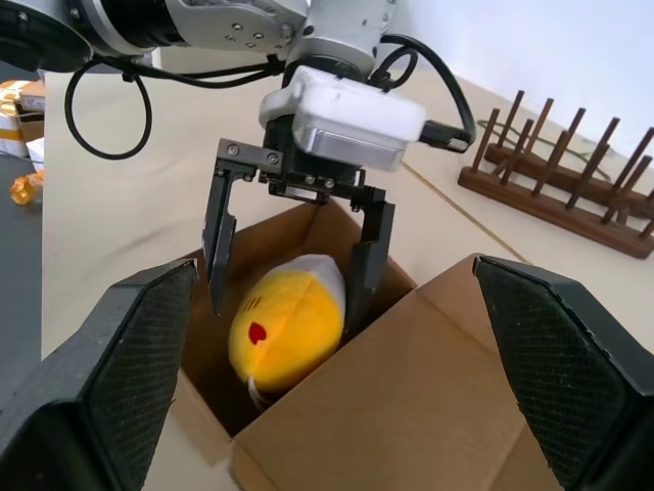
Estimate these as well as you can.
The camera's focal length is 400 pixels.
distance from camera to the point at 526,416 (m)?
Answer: The point at 526,416 sits about 0.080m away.
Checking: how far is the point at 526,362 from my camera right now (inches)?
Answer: It's about 3.1in away.
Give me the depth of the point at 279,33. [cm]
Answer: It's about 23.3cm away.
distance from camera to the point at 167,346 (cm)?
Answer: That's 8.1cm.
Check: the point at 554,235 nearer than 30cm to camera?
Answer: Nope.
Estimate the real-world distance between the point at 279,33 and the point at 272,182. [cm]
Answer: 9.1cm
